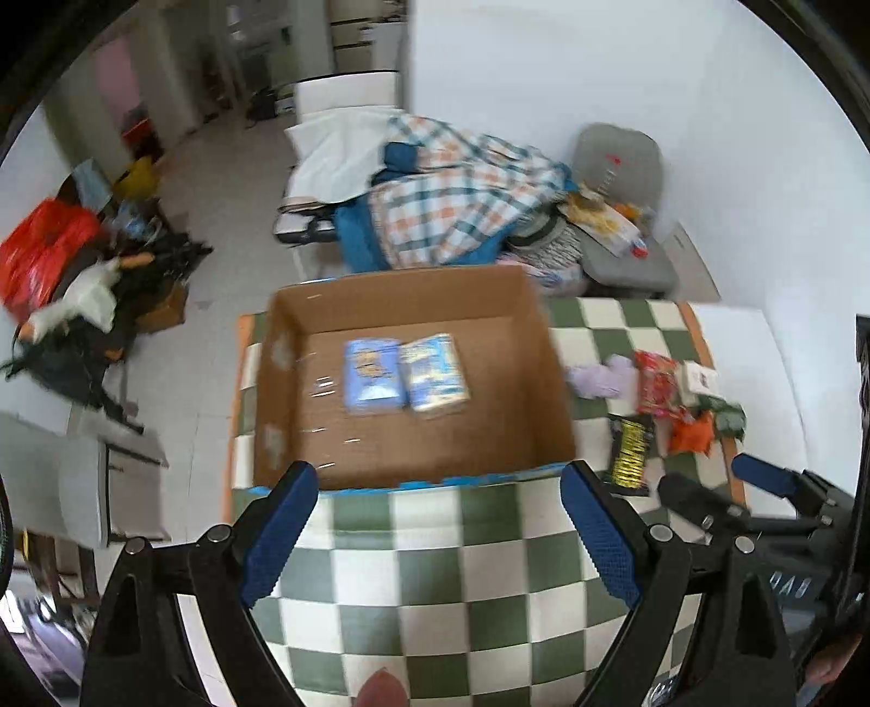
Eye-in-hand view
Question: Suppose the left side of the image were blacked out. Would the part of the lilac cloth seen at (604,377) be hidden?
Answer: no

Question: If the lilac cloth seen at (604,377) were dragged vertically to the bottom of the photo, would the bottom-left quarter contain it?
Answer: no

